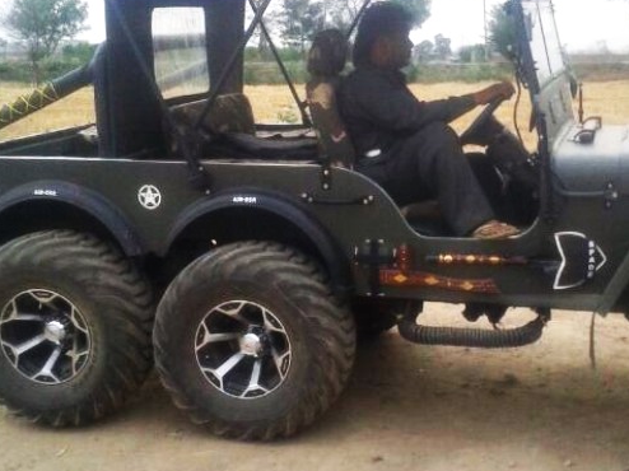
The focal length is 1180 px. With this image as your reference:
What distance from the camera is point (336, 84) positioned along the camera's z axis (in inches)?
237

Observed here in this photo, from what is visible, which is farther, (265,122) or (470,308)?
(265,122)

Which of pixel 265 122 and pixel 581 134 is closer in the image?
pixel 581 134

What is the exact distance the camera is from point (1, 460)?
5.82 m

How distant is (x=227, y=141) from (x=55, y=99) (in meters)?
0.99

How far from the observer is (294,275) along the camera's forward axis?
564 cm

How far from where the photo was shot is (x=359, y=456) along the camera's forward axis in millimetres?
5626

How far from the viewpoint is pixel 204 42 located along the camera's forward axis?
22.6ft

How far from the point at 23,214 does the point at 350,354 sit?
1978 millimetres

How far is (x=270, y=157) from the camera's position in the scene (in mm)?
6211

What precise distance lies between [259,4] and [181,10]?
76 cm

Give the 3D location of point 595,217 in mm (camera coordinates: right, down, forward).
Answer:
(1292, -86, 5360)

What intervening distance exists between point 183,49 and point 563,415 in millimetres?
2877

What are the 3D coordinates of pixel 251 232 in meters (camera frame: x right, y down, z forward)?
(-0.32, -0.02, 6.03)

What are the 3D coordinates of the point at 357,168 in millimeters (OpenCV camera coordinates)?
(211, -329, 5828)

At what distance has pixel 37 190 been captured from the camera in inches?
241

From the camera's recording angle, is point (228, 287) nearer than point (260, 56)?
Yes

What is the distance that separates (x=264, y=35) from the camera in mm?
6438

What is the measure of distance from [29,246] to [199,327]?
3.34ft

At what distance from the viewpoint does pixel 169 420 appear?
6.25 m

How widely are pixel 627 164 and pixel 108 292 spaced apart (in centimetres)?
263
